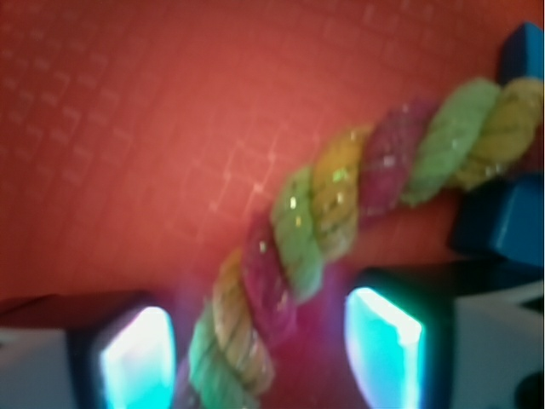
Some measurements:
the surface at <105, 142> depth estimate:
9.0 centimeters
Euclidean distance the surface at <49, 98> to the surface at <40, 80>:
0.9 centimeters
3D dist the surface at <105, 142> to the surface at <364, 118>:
8.5 centimeters
